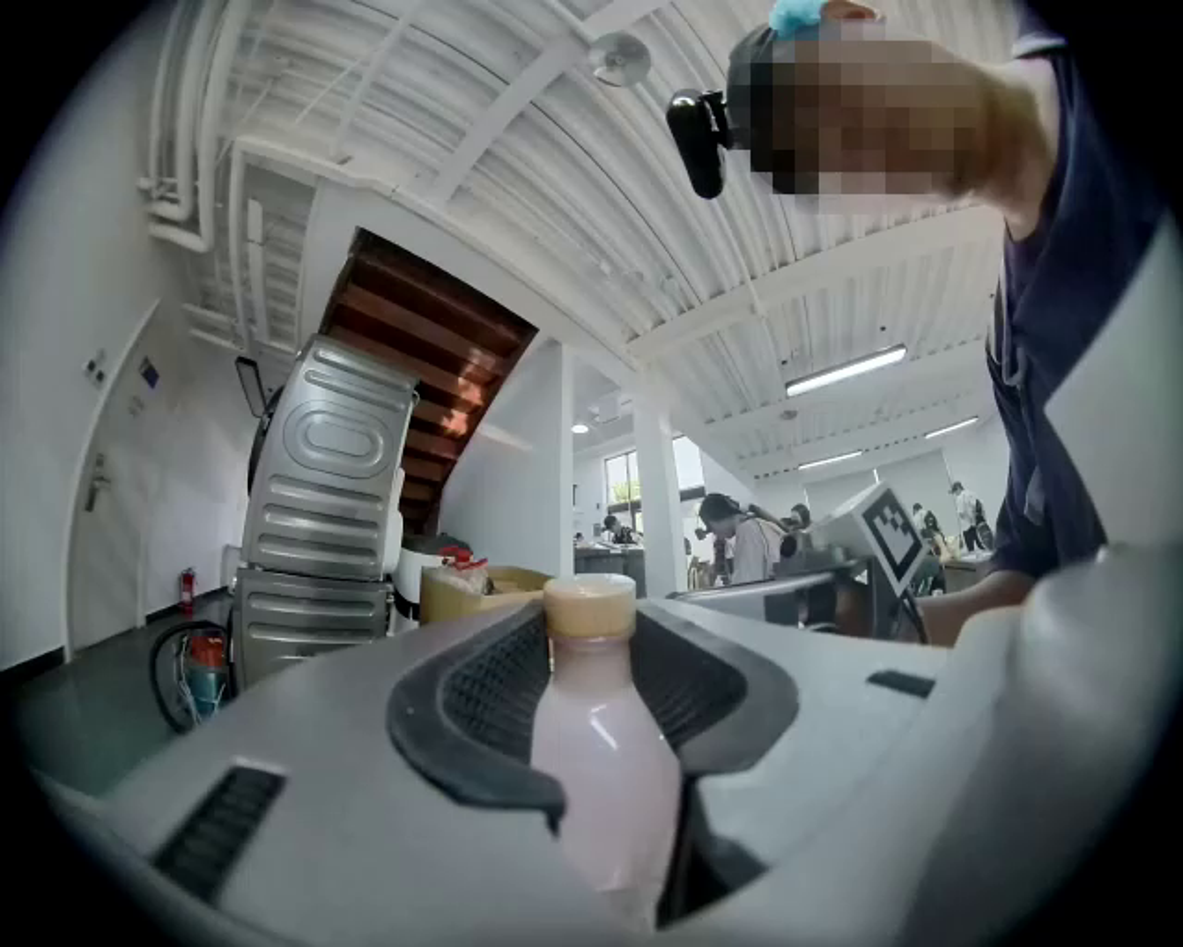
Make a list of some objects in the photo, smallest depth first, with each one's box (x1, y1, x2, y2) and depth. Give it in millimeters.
- cardboard box: [420, 566, 551, 625]; 918 mm
- brown wooden staircase: [323, 231, 536, 535]; 1285 mm

